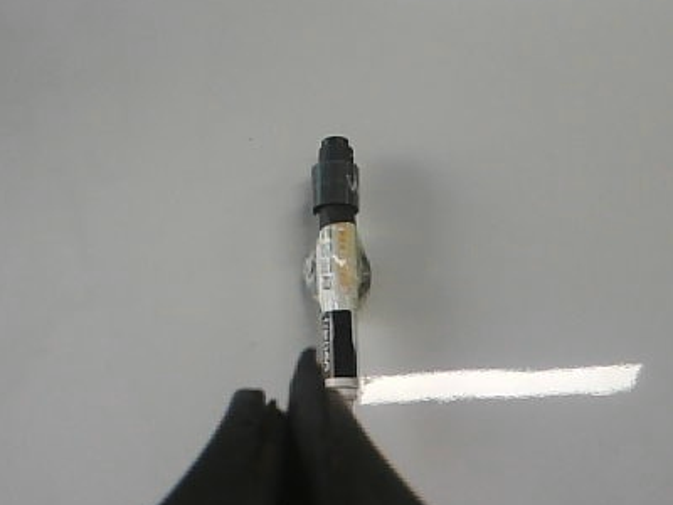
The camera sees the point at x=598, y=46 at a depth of 410 millimeters.
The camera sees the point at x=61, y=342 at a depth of 365 millimeters.
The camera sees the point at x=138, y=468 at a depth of 353 millimeters.
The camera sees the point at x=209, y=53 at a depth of 402 millimeters.
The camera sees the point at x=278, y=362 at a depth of 366 millimeters.
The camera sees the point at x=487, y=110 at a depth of 400 millimeters.
